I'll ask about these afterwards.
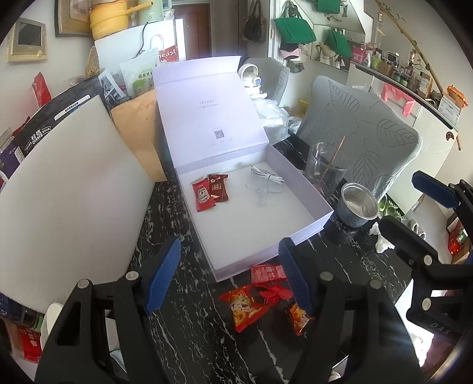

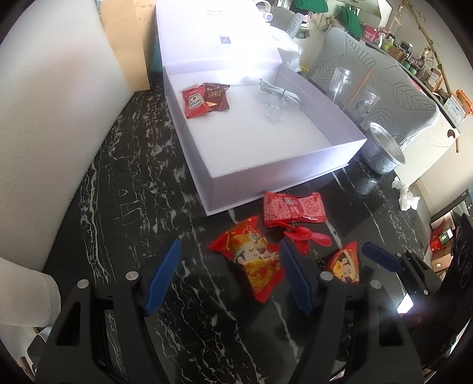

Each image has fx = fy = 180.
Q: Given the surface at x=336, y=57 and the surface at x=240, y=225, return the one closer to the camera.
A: The surface at x=240, y=225
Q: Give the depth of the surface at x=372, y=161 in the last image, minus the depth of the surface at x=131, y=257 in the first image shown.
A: -5cm
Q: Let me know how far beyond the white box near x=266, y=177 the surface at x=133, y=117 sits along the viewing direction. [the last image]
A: 8cm
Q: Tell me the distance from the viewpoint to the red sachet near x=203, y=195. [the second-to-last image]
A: 37cm
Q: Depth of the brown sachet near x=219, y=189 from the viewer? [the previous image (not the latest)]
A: 37cm
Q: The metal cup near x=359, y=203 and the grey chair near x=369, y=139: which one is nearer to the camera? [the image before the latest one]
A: The metal cup
